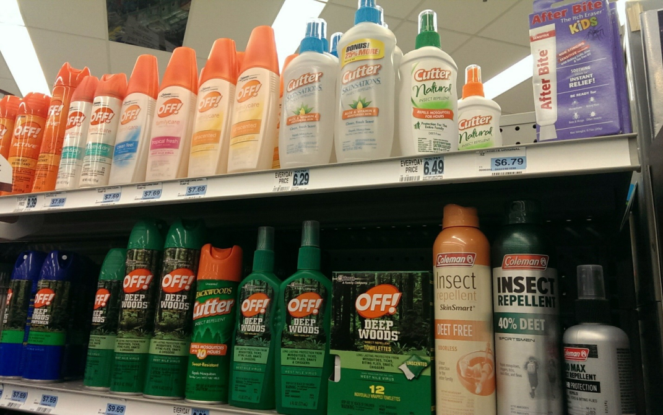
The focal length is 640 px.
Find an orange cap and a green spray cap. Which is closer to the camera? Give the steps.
Orange cap: at (261, 50), depth ≈ 71.5 cm
Green spray cap: at (309, 246), depth ≈ 64.3 cm
Depths: 64.3 < 71.5
Answer: green spray cap
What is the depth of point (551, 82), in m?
0.564
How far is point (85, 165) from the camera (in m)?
0.770
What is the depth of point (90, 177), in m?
0.758
